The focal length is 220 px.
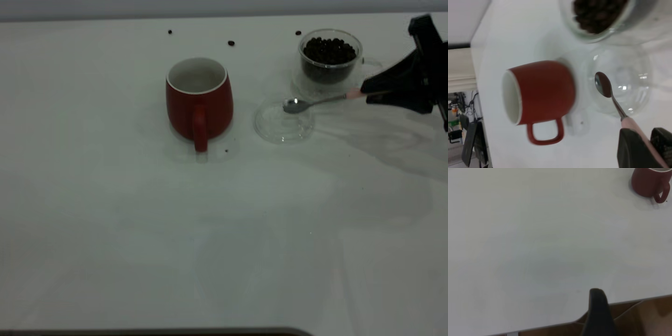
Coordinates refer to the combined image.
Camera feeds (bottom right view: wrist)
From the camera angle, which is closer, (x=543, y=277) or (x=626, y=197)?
(x=543, y=277)

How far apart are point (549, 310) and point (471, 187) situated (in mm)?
404

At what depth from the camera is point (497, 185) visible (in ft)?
2.029

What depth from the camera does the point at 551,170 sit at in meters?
0.640

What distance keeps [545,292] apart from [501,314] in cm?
10.3

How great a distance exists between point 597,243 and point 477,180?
0.383 metres

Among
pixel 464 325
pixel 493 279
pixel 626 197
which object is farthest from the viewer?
pixel 626 197

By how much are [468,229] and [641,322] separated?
3.658ft

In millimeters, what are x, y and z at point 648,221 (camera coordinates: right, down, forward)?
(226, -79, 564)

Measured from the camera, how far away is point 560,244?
537 mm

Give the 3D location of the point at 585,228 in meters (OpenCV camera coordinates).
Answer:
(0.065, -0.059, 0.555)

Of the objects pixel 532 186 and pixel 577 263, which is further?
pixel 532 186

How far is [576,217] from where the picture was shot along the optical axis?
57.1 cm

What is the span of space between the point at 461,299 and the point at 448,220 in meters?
0.217

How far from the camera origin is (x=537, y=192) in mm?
608

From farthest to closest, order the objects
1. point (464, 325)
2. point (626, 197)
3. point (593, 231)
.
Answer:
point (626, 197) → point (593, 231) → point (464, 325)

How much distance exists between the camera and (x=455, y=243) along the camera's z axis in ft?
1.768

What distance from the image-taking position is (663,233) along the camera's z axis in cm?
54.8

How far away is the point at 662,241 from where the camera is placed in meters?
0.537

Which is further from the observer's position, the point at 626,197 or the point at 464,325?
the point at 626,197

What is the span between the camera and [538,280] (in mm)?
497

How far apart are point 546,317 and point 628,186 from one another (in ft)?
1.363

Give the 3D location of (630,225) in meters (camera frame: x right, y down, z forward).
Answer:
(0.178, -0.066, 0.558)
